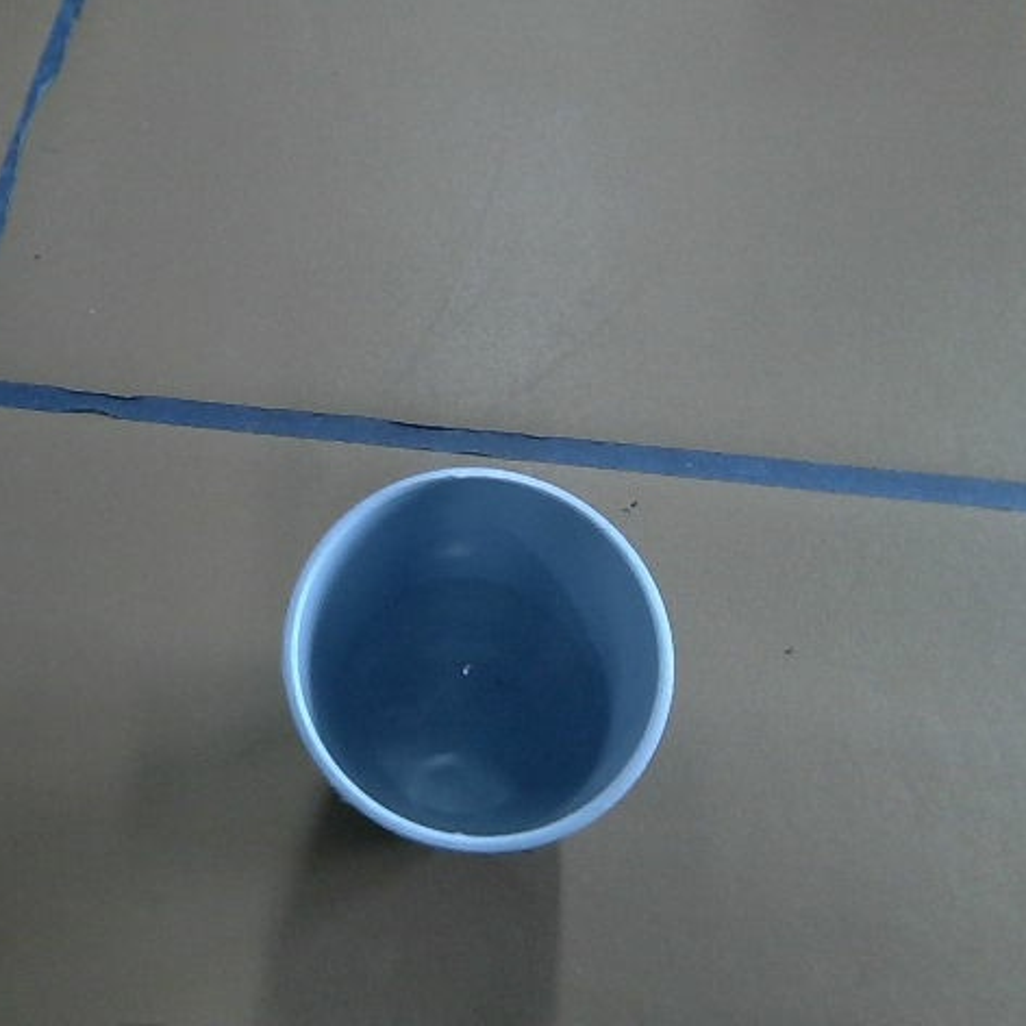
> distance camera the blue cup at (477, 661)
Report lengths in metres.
0.292 metres
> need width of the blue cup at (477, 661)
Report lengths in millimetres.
79 millimetres
